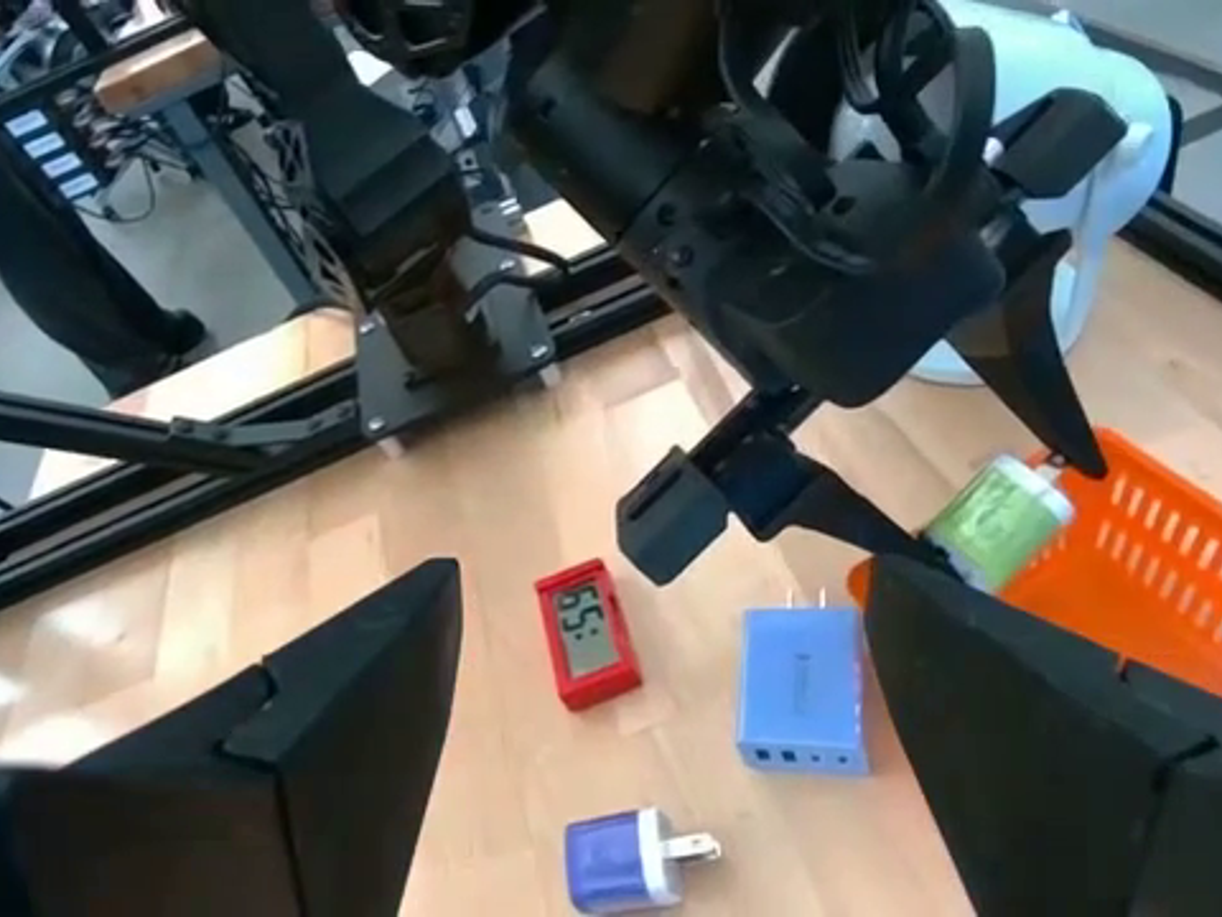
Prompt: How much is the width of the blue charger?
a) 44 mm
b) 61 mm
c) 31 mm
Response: a

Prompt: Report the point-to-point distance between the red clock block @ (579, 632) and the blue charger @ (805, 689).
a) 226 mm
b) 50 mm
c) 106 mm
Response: c

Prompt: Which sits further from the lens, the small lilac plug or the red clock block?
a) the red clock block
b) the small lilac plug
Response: a

